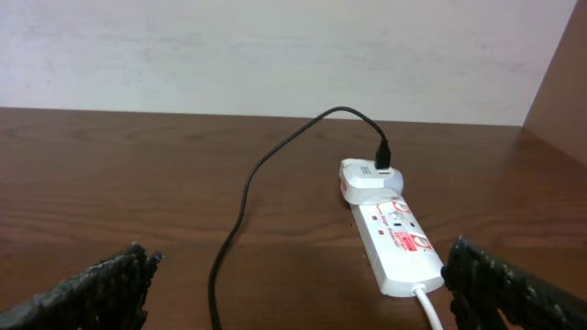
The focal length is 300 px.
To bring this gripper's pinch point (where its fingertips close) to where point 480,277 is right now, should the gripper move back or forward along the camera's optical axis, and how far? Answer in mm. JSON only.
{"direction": "back", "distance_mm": 17}

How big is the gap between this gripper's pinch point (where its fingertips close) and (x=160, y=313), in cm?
20.9

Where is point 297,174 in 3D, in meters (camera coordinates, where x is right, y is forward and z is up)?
(0.010, 0.435, -0.016)

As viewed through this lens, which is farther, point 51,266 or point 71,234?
point 71,234

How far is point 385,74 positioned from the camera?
0.583m

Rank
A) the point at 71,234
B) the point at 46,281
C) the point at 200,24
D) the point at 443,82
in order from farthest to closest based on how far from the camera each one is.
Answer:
the point at 443,82 → the point at 200,24 → the point at 71,234 → the point at 46,281

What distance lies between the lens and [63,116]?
22.16 inches

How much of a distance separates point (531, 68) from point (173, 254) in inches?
28.47

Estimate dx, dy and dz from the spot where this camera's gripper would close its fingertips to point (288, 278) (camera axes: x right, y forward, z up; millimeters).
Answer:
(-2, 188, -75)

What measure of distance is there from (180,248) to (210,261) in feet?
0.124

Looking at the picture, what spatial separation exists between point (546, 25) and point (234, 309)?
0.712 meters

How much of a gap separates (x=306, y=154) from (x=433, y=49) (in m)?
0.327

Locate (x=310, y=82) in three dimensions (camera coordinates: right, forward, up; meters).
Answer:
(0.039, 0.583, 0.157)

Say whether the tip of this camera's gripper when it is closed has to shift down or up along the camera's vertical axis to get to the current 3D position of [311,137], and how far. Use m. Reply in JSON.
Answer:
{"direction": "up", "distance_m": 0.080}

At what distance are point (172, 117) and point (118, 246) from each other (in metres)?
0.330

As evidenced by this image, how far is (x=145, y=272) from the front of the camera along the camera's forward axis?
0.092m

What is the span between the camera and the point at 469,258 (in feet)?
0.271

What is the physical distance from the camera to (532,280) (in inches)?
2.63

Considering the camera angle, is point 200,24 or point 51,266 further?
point 200,24

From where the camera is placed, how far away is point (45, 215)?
33.8 cm

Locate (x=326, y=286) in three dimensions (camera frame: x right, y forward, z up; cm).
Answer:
(3.4, 27.8, -11.5)

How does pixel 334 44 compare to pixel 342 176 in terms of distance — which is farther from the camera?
pixel 334 44

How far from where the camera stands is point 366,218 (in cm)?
32.4

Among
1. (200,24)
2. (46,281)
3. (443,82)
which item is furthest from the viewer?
(443,82)

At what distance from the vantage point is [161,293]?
263 millimetres

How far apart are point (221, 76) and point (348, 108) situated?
25.7 cm

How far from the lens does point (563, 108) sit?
548 millimetres
